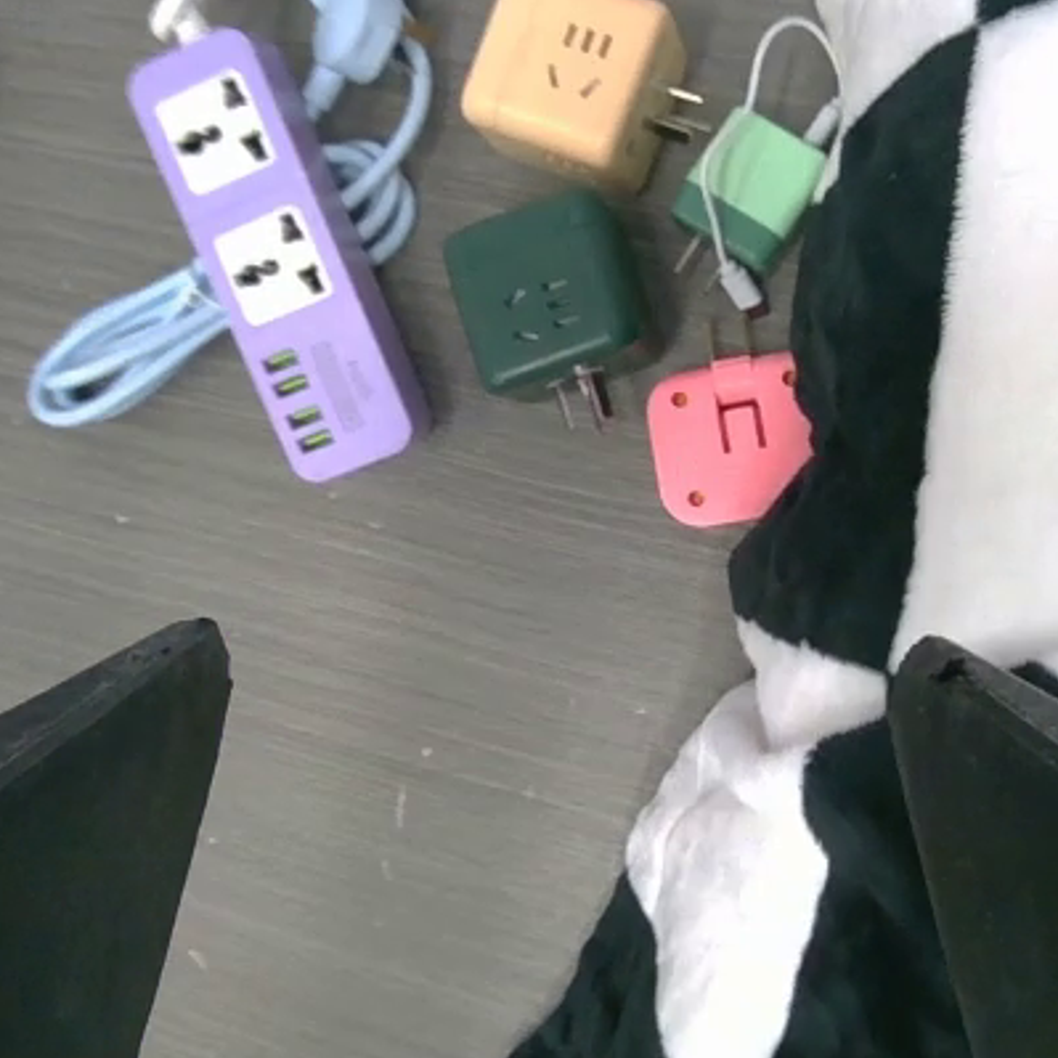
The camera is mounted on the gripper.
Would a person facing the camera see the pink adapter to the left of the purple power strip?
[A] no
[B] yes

[B] yes

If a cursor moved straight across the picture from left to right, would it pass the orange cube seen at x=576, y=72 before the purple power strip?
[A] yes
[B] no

[B] no

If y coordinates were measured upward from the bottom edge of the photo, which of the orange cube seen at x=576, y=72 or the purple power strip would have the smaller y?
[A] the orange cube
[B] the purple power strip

[B] the purple power strip

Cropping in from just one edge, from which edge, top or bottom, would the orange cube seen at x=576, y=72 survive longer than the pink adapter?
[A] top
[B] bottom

[B] bottom

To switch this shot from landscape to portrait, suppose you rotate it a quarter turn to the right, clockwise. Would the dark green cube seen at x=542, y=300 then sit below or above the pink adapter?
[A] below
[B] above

[B] above

